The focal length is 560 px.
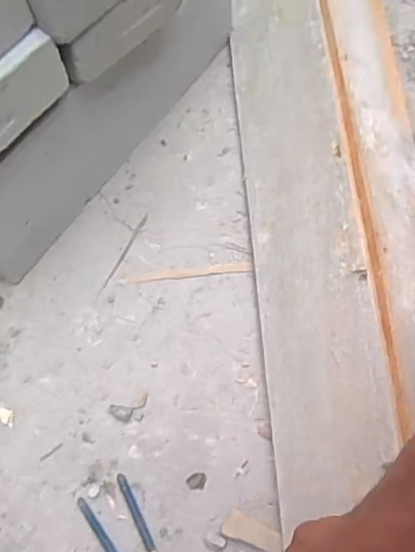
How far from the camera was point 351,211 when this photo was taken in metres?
0.753

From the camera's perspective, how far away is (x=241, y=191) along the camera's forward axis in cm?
91.6

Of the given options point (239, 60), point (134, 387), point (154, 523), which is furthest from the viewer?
point (239, 60)

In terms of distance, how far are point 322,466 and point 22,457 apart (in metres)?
0.394

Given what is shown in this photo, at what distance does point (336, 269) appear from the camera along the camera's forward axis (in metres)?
0.736

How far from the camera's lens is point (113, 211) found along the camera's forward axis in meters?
0.911

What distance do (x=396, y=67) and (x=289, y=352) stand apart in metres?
0.568

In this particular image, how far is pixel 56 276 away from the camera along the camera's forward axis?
0.872 metres

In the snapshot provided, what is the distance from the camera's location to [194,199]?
3.020 feet

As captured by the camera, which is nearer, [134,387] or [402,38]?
[134,387]

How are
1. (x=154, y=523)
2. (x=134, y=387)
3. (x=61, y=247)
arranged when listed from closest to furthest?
(x=154, y=523) < (x=134, y=387) < (x=61, y=247)

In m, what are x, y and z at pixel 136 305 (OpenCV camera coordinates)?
(-0.103, 0.046, 0.841)

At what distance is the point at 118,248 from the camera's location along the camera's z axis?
0.885m

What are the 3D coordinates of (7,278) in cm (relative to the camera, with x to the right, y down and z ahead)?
(-29.2, 0.7, 86.6)

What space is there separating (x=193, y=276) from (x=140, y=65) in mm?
321

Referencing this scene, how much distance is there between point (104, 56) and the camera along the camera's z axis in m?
0.750

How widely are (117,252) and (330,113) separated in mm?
374

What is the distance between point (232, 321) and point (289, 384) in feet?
0.465

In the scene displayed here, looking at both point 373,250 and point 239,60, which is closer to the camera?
point 373,250

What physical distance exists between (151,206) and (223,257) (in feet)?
0.474

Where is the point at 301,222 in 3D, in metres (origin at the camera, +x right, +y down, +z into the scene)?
(0.135, -0.074, 0.802)

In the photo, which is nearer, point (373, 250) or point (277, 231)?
point (373, 250)

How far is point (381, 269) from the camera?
710 mm
